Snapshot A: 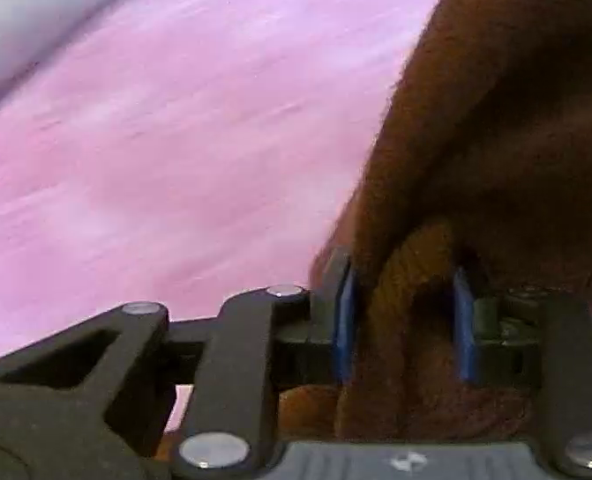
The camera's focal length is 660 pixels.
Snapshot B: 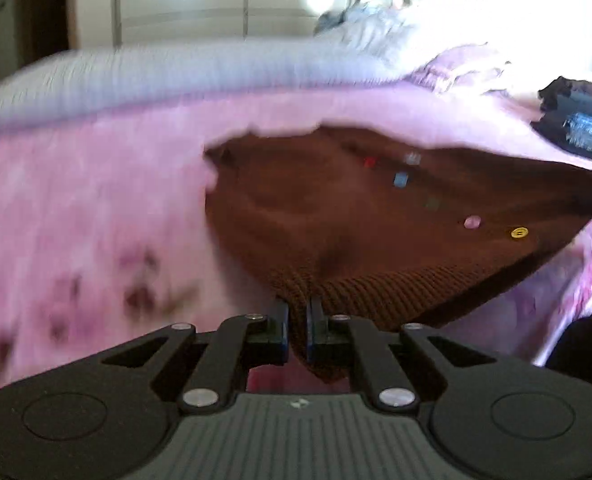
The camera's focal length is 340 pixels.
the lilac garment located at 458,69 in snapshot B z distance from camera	95 cm.
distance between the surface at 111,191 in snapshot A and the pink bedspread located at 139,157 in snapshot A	4 cm.
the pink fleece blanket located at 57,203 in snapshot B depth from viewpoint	36 cm.
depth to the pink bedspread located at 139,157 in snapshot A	58 cm.
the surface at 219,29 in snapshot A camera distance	63 cm.
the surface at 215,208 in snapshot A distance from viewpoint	51 cm.
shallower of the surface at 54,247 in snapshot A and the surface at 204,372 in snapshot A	The surface at 204,372 in snapshot A.
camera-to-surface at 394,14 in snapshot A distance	55 cm.
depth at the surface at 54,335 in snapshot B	20 cm.
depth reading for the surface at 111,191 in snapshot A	57 cm.
